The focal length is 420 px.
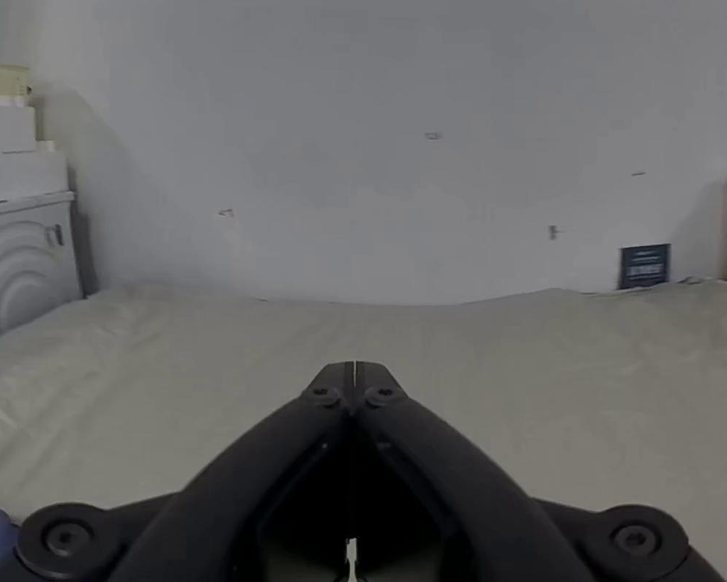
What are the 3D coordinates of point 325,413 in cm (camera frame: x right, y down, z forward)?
(-0.8, 2.8, 9.4)

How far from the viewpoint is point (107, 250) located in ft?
4.504

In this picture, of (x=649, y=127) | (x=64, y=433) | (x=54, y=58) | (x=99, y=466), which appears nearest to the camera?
(x=99, y=466)

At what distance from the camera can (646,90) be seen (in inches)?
35.73

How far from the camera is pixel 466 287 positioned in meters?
1.178

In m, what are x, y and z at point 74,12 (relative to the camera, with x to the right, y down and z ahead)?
(-1.156, -1.010, 1.094)

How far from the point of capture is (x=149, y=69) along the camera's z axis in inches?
44.19

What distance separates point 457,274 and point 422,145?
37.7 centimetres

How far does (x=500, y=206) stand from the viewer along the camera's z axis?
109.2 cm

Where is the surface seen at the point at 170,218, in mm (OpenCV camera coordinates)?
(-644, -219, 1279)

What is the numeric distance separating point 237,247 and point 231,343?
0.441m

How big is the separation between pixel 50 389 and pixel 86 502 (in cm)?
34.1

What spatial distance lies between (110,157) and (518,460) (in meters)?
1.495

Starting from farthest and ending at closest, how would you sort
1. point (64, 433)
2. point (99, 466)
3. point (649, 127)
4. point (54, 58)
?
point (54, 58)
point (649, 127)
point (64, 433)
point (99, 466)

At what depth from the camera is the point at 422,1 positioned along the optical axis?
93.1cm

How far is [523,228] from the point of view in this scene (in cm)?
110.1

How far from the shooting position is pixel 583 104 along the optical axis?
0.958 meters

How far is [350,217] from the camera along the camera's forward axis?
1169 millimetres

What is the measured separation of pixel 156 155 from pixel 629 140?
1.482 metres

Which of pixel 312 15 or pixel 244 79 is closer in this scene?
pixel 312 15

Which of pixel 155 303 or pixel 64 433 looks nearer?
pixel 64 433

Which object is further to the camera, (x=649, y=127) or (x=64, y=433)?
(x=649, y=127)

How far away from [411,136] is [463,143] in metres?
0.144
